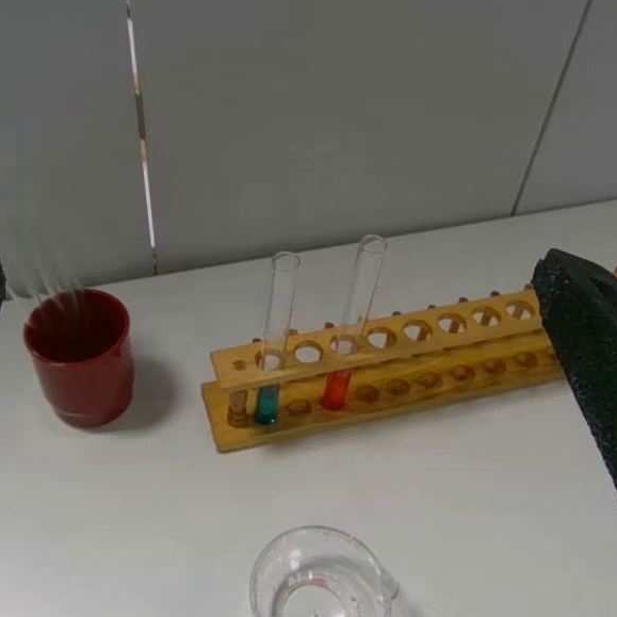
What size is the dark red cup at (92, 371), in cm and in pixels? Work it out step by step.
Physical span ~ 10.9 cm
Edges: (63, 292), (111, 420)
Span in the image = sqrt((111 - 63)**2 + (420 - 292)**2) = 137 px
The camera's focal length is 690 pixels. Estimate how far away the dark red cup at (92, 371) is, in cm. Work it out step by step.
Distance = focal length * physical span / span in the image = 690 * 10.9 / 137 = 54.9 cm
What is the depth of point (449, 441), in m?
0.539
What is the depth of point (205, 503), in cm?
51.0
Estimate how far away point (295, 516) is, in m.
0.502
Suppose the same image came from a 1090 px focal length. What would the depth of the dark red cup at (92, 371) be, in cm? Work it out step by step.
Distance = focal length * physical span / span in the image = 1090 * 10.9 / 137 = 86.7 cm
